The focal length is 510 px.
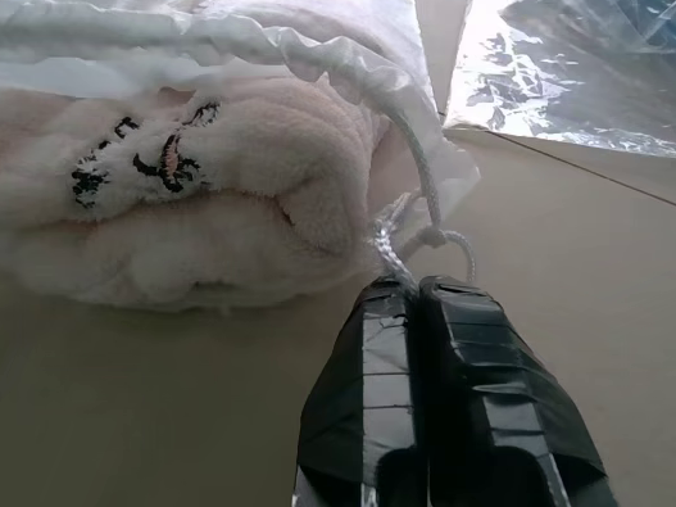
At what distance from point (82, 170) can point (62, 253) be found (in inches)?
1.01

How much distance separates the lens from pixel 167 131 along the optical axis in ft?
0.349

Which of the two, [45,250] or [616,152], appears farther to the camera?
[616,152]

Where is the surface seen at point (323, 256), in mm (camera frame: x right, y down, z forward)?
(-3, 1, 114)

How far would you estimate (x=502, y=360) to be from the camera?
0.064 m

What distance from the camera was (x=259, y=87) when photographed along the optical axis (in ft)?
0.336

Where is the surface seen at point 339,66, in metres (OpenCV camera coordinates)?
(0.000, -0.036, 0.096)

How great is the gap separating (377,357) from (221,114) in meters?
0.062

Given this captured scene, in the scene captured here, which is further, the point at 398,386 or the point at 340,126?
the point at 340,126

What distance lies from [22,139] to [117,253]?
0.034 meters

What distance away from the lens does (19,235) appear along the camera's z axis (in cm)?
12.4

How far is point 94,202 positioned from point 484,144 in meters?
0.165

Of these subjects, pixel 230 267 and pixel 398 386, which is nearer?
pixel 398 386

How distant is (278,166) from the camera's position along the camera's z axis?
0.101 m

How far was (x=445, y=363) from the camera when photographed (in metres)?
0.066

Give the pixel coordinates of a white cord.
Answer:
(420,208)

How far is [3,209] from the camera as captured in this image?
0.116 meters

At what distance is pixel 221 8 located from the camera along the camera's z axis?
12.8 cm
